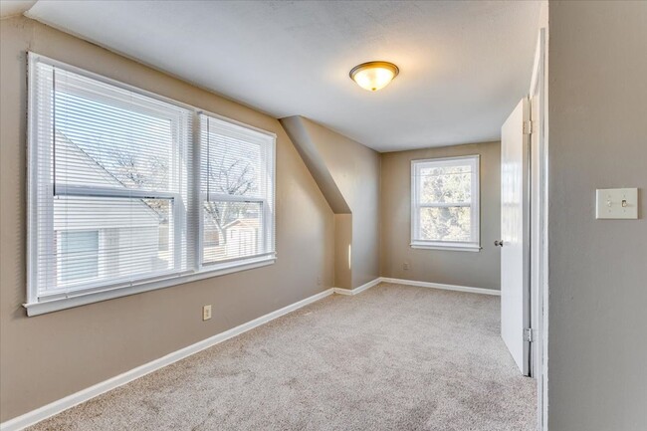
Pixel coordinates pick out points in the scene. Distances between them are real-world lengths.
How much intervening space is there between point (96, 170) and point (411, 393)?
247cm

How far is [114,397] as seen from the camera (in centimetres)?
203

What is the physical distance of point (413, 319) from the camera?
11.5 ft

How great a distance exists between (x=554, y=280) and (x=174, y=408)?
2.13 m

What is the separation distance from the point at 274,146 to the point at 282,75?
1.13 m

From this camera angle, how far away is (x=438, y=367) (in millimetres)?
2422

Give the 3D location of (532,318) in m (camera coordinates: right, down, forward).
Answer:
(1.46, 0.72, 2.26)

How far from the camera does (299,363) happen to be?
249 centimetres

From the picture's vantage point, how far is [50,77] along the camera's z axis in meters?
1.86

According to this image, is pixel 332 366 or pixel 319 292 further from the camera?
pixel 319 292

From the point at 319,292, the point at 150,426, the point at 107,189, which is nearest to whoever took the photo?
the point at 150,426

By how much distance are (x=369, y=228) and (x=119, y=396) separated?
376cm

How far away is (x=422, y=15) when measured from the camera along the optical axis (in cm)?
171

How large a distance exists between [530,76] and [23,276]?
356cm

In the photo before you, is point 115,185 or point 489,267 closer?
point 115,185

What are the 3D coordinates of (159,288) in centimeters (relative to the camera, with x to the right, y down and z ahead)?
(-123, 55, 242)

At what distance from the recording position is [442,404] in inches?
77.1

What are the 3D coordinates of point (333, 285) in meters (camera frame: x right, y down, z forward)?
(0.15, 1.01, 4.68)

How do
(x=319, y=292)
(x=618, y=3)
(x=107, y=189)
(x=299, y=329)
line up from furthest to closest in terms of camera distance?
(x=319, y=292)
(x=299, y=329)
(x=107, y=189)
(x=618, y=3)

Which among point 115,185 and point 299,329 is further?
point 299,329

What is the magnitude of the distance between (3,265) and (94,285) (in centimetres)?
45

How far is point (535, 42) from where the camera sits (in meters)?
1.96

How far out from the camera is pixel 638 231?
4.15 feet
